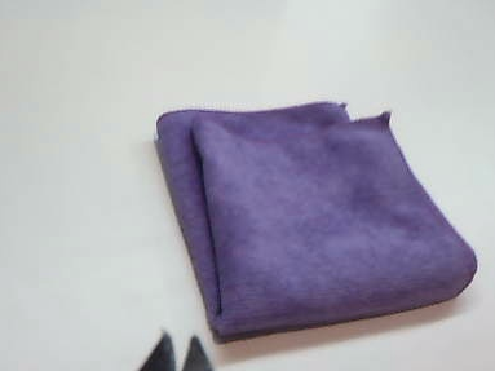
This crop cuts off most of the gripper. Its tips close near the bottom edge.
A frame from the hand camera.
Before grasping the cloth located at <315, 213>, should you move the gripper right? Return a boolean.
True
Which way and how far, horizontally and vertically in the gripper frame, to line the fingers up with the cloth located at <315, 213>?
54 mm right, then 135 mm down.
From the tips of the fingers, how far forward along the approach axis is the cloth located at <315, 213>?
213 mm.
